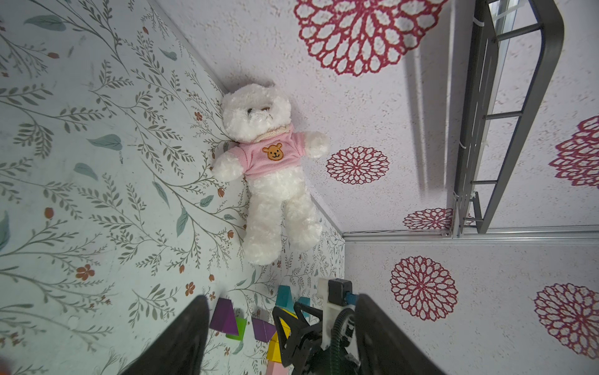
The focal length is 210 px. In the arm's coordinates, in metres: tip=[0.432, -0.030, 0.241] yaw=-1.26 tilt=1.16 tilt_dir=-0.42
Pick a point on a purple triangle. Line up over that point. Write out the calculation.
Purple triangle: at (223, 323)
Going straight down, the gripper lands at: (285, 304)
Offset right in the picture ≈ 0.159 m (measured in the arm's xy plane; from this camera angle, the point appears left of the landing spot)
Offset up in the picture ≈ -0.075 m
Picture right, in the arm's axes = (cos(yaw), sin(yaw)) = (cos(-1.26), sin(-1.26)) = (0.306, -0.952)
Picture up, in the arm's axes = (-sin(yaw), cos(yaw)) = (0.952, 0.306)
Move = offset right · picture right + offset up · picture up = 0.159 · (0.306, -0.952) + (-0.075) · (0.952, 0.306) = (-0.023, -0.174) m
Goal = tip + move = (0.432, -0.030) + (-0.023, -0.174) = (0.409, -0.204) m
Length of the move = √((-0.023)² + (-0.174)²) = 0.176 m
Lined up to begin with (within 0.02 m)? 0.176 ≥ 0.02, so no
